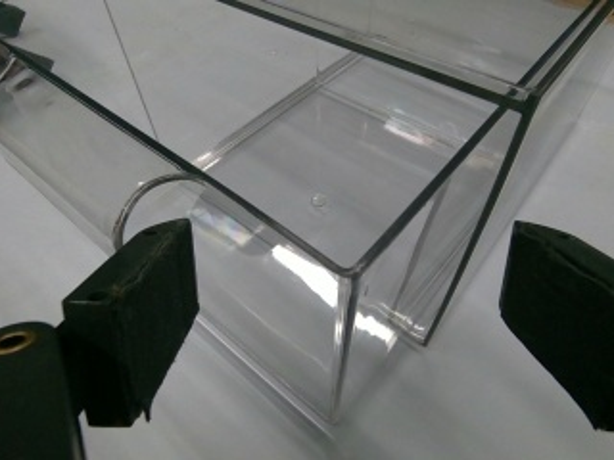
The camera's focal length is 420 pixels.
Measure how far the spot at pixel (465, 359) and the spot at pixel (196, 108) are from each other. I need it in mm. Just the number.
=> 164
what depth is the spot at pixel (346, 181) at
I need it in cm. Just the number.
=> 22.2
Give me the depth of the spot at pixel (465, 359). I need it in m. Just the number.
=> 0.161
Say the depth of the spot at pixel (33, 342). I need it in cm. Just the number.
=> 6.1
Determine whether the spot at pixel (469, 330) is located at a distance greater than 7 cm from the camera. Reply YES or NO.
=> YES
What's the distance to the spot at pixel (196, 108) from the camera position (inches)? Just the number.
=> 8.0
